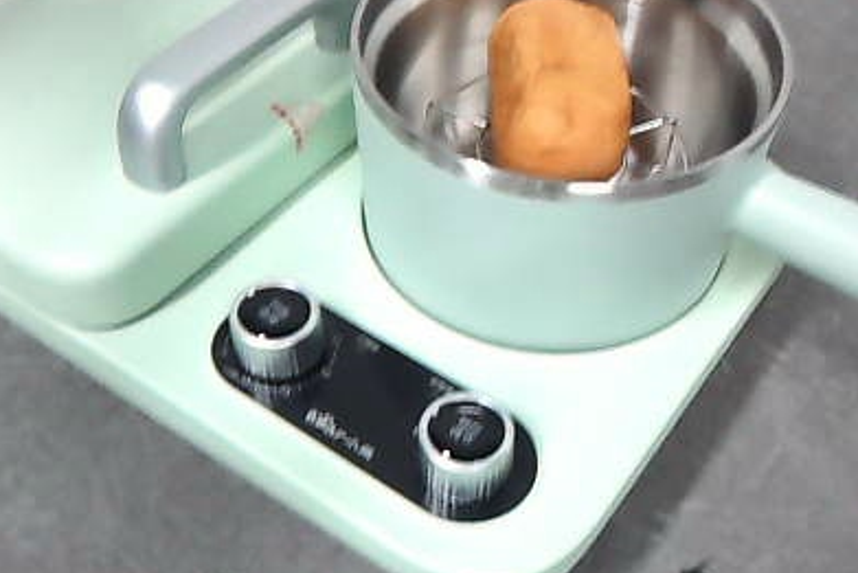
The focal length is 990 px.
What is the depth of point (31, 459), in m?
0.403
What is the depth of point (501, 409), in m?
0.335
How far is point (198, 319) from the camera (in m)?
0.378
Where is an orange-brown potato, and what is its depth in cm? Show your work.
Position in the image: (558, 86)
Edge pixels: (490, 87), (628, 87)
Span in pixels = 628 - 490 = 138 px
Actual span ≈ 5.1 cm
Depth = focal length × actual span / span in pixels = 990 × 5.1 / 138 = 36.6 cm
